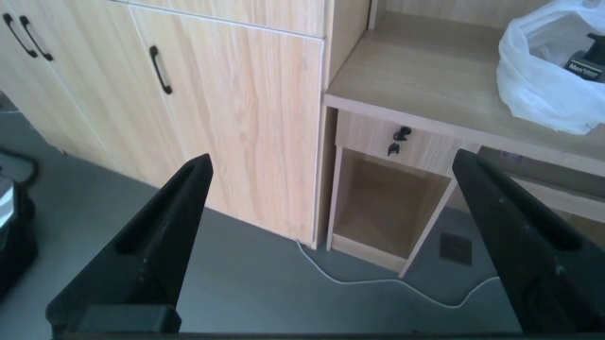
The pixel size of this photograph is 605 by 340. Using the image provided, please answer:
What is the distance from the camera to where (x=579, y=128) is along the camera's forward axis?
1.664ft

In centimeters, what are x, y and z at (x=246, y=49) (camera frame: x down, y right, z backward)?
(-23.4, -10.2, -57.7)

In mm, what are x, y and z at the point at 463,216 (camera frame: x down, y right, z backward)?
(148, 576, -1096)

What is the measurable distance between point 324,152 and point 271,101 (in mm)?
168

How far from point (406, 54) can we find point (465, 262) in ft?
2.301

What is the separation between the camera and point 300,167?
2.449ft

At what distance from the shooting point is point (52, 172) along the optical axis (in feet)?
3.925

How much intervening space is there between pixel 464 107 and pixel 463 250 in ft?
2.088

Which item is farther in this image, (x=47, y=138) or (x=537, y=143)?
(x=47, y=138)

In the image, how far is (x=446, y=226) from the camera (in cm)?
107.5

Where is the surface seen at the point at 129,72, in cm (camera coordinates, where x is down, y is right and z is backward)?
(-24.5, -40.8, -73.4)

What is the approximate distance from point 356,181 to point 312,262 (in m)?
0.310

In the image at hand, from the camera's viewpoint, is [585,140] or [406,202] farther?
[406,202]

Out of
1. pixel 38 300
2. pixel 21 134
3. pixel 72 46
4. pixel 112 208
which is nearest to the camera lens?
pixel 72 46

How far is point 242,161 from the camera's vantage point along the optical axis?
2.656ft

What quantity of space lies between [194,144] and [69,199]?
65.1 centimetres

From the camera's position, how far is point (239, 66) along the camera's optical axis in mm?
607

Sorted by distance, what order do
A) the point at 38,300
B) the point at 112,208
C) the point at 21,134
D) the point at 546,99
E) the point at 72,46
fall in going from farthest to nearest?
the point at 21,134
the point at 112,208
the point at 38,300
the point at 72,46
the point at 546,99

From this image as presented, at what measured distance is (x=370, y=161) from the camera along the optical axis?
1.127 m

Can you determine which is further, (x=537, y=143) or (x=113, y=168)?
(x=113, y=168)

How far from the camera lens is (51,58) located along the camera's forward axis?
80.9 cm

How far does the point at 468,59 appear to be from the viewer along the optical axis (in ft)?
2.178

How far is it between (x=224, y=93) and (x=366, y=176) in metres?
0.606
